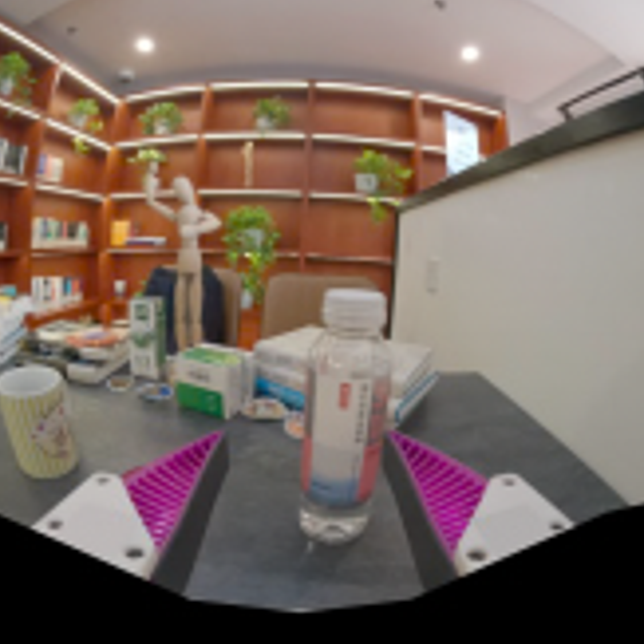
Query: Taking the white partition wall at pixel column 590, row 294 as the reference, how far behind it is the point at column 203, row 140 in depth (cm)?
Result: approx. 185cm
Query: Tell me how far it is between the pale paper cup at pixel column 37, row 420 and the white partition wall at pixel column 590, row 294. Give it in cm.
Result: approx. 62cm
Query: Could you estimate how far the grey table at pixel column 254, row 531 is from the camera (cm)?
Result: approx. 24cm
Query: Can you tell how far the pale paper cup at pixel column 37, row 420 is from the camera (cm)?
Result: approx. 22cm
